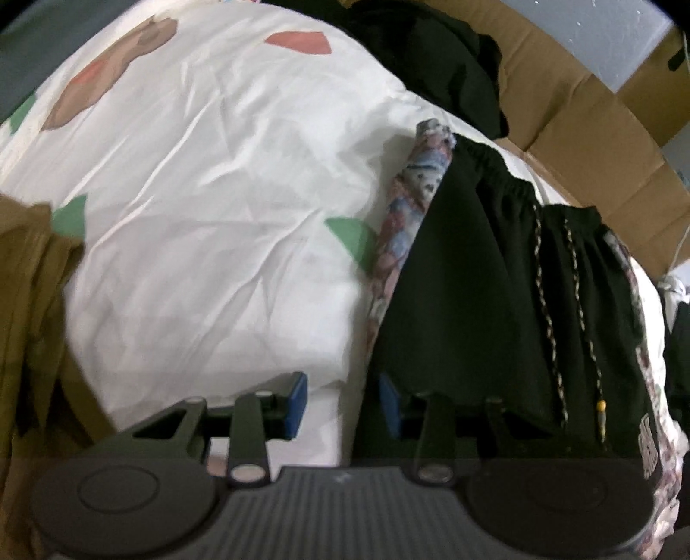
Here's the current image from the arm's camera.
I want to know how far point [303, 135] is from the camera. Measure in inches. 9.4
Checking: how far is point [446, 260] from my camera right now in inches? 8.6
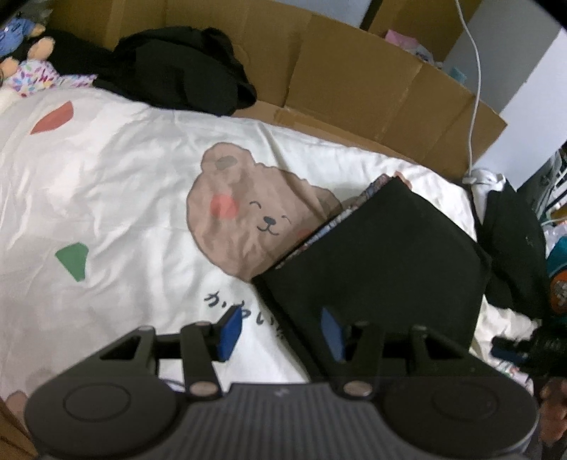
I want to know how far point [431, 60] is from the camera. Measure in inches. 20.5
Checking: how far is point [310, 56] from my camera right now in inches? 14.8
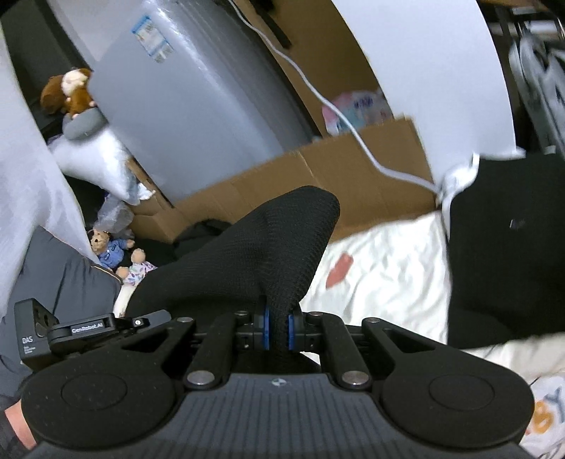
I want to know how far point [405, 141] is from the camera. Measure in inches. 15.7
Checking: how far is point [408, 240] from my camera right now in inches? 17.3
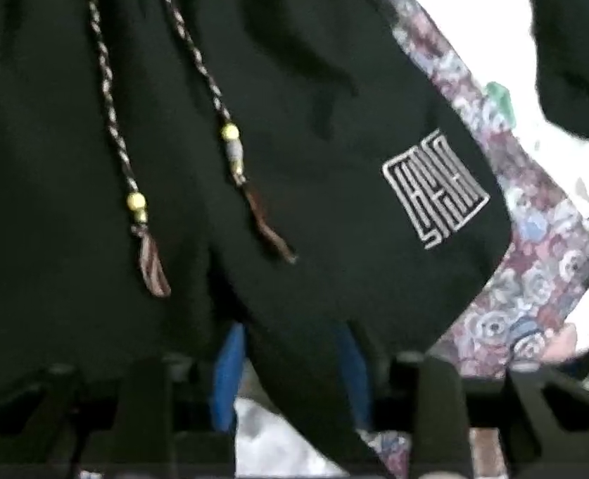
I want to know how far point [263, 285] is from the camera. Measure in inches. 13.1
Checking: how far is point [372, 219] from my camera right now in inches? 14.8
